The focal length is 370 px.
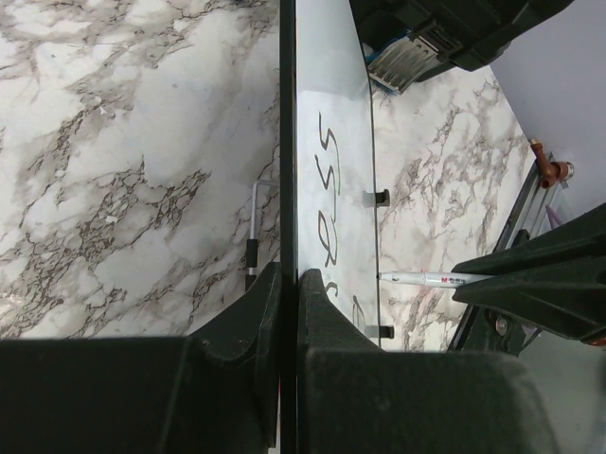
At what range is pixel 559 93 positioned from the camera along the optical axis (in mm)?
654

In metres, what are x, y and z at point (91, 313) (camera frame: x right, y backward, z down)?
(-0.157, -0.270, 0.060)

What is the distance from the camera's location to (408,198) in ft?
1.597

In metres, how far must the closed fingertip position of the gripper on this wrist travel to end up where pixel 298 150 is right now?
0.050

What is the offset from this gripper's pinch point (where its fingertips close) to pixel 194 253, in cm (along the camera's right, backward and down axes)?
(-8.9, -16.9, 0.0)

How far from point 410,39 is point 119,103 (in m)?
0.308

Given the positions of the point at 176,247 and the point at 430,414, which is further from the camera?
the point at 176,247

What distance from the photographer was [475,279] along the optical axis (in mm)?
232

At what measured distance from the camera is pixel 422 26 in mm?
387

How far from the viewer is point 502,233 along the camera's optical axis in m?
0.617

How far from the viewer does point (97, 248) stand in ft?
0.907

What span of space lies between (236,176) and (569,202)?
0.762 m

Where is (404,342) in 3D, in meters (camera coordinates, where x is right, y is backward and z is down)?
(0.122, -0.454, 0.137)

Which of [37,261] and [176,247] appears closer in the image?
[37,261]

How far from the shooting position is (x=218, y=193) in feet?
1.102

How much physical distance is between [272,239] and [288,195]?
22.9 centimetres

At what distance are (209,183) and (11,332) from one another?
17.9 cm

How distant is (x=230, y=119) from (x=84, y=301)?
0.653 feet

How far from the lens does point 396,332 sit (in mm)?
448

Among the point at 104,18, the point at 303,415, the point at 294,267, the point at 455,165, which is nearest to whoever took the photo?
the point at 303,415

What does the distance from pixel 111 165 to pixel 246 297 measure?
0.778 ft

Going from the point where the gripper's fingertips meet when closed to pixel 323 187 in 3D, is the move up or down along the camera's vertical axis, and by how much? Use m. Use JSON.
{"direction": "up", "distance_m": 0.039}

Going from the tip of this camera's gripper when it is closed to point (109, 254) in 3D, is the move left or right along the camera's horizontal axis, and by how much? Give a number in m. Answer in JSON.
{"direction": "left", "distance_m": 0.143}

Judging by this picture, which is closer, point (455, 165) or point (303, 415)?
point (303, 415)

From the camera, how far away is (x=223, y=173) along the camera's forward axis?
341mm

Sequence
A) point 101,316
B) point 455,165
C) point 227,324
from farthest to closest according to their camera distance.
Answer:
point 455,165
point 101,316
point 227,324

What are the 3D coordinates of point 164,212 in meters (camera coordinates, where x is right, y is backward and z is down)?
(-0.117, -0.307, -0.016)
